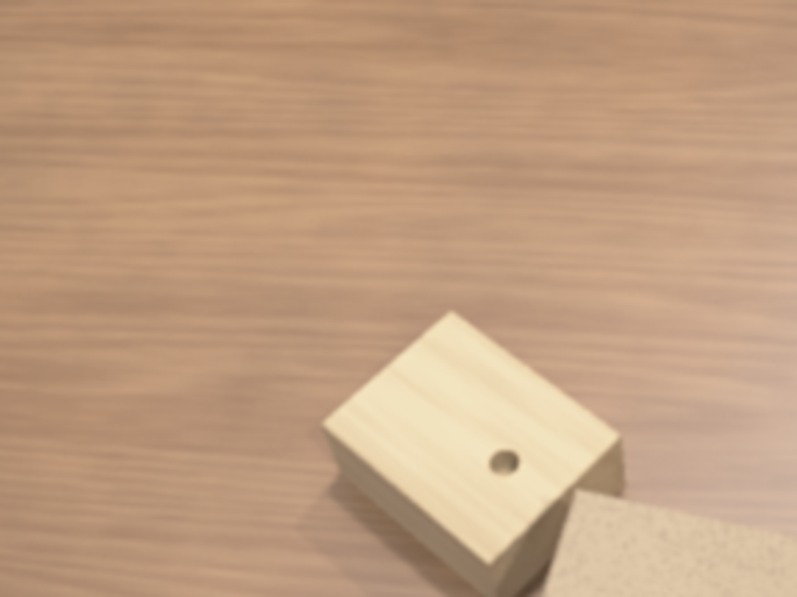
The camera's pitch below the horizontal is 51°.
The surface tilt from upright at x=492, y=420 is 90°.
